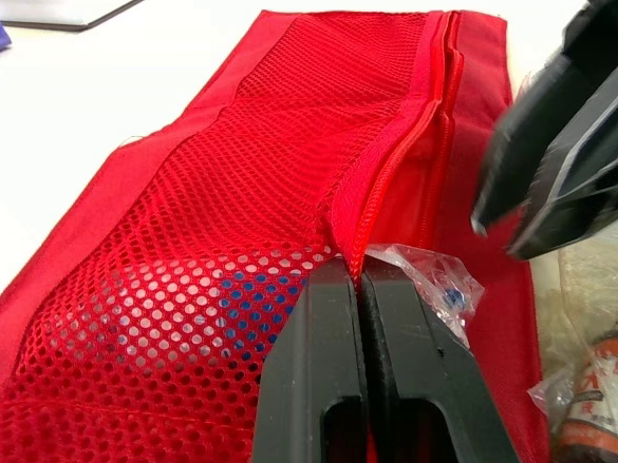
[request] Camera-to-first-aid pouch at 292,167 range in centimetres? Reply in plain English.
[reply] It's roughly 15.0 centimetres from the lens.
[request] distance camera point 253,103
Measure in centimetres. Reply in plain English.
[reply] Somewhere near 20.8 centimetres.
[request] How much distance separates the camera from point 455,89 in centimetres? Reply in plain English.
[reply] Close to 19.4 centimetres.
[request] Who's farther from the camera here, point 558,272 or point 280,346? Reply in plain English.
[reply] Probably point 558,272.
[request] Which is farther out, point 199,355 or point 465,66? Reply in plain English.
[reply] That's point 465,66.
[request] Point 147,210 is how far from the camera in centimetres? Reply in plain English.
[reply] Maybe 14.4 centimetres.
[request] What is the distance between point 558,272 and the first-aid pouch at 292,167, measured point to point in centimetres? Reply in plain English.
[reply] approx 9.5 centimetres
